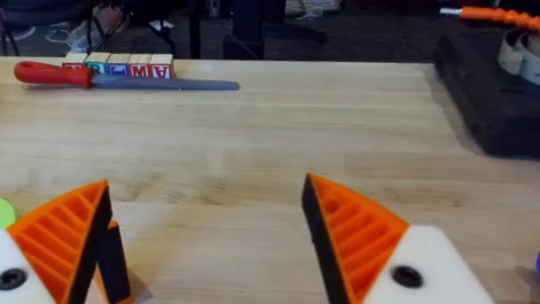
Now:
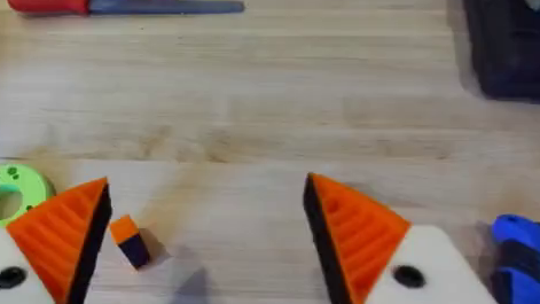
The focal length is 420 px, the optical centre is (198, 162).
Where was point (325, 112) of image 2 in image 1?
[325, 165]
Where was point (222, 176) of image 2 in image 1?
[218, 217]
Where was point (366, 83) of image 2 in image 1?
[364, 142]
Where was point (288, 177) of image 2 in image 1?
[288, 219]
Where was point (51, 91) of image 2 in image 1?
[40, 142]
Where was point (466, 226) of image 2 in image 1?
[504, 270]
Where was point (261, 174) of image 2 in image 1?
[261, 217]
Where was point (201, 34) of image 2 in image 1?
[197, 104]
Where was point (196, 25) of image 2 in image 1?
[193, 98]
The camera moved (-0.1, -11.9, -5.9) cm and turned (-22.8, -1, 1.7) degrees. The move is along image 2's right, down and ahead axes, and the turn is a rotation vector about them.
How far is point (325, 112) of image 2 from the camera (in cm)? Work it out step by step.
In image 1: (325, 165)
Lens distortion: small
With the camera's turn undone = (325, 165) rotated by (22.8, 1, -1.7) degrees = (342, -16)
Parallax in y = -16 − 112 = -128 px
Pixels from centre = -16 − 162 = -178 px
Depth = (focal length × move down − pixels from centre × move ahead) / parallax = (420 × (-11.9) − (-178) × (-5.9)) / (-128) = (-4998 − 1050.2) / (-128) = -6048.2 / (-128) = 47.3 cm
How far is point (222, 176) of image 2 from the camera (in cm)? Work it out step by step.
In image 1: (218, 217)
Lens distortion: small
With the camera's turn undone = (218, 217) rotated by (22.8, 1, -1.7) degrees = (225, 46)
Parallax in y = 46 − 176 = -130 px
Pixels from centre = 46 − 162 = -116 px
Depth = (focal length × move down − pixels from centre × move ahead) / parallax = (420 × (-11.9) − (-116) × (-5.9)) / (-130) = (-4998 − 684.4) / (-130) = -5682.4 / (-130) = 43.7 cm
